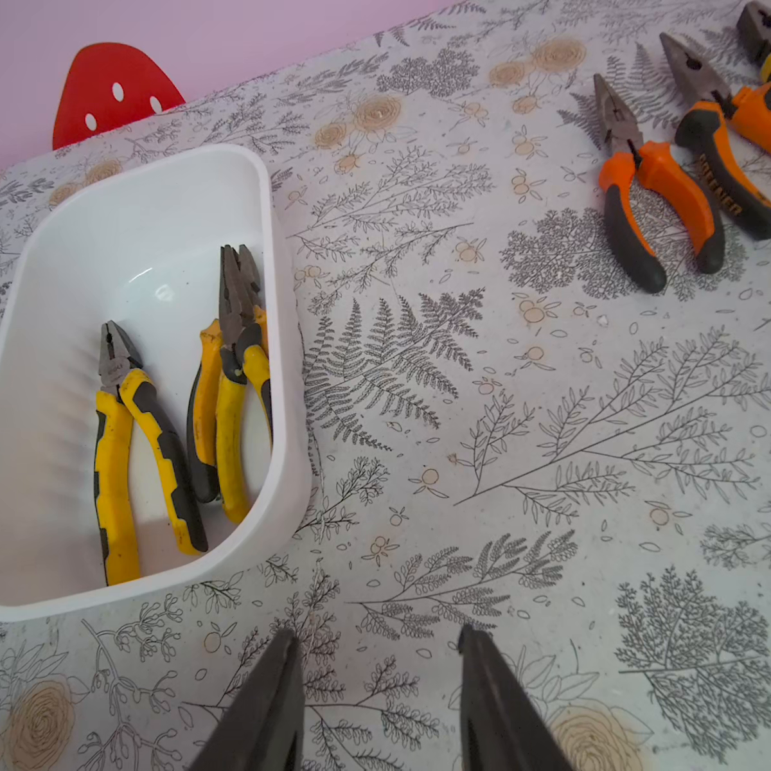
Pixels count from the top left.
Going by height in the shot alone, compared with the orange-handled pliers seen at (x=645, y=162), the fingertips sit lower.
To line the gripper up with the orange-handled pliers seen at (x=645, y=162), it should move 5.9 inches to the right and 3.5 inches up.
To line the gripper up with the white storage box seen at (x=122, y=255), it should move 7.4 inches to the left and 1.4 inches up.
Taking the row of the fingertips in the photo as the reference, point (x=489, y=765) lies below it.
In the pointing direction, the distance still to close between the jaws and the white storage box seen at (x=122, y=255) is 9.7 inches.
